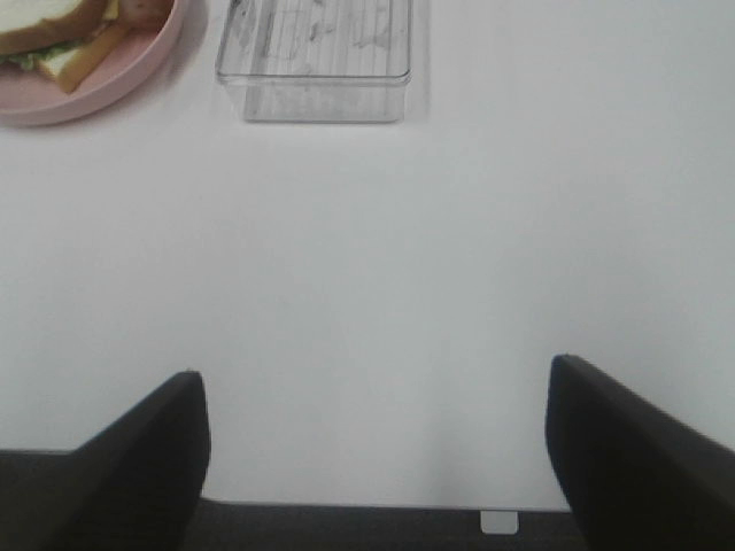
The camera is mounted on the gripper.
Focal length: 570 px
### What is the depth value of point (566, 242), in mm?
374 mm.

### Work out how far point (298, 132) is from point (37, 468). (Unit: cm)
26.9 cm.

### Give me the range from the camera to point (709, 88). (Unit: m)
0.426 m.

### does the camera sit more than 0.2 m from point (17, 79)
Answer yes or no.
Yes.

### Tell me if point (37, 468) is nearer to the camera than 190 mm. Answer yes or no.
No.

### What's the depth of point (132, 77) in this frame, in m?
0.426 m.

